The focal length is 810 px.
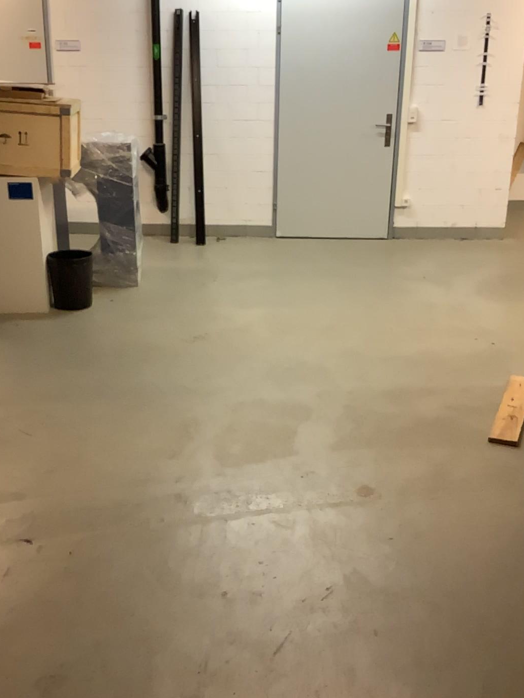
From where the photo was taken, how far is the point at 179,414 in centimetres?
378

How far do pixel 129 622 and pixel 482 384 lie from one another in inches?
95.5

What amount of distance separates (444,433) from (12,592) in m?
1.96

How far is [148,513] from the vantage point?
2.99m

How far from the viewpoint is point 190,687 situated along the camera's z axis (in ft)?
7.17

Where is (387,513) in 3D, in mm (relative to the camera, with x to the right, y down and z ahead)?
(460, 602, 3008)

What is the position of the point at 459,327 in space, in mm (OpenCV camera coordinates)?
(1215, -133, 5028)

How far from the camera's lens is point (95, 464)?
332 centimetres

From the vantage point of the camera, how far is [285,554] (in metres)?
2.76

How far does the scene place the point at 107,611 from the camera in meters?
2.46

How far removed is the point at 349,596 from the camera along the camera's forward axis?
8.37 ft

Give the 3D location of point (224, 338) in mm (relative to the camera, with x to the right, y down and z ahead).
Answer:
(-220, -59, 4769)

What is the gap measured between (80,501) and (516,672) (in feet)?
5.30

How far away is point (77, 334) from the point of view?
4.81 m

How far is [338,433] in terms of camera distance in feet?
11.9
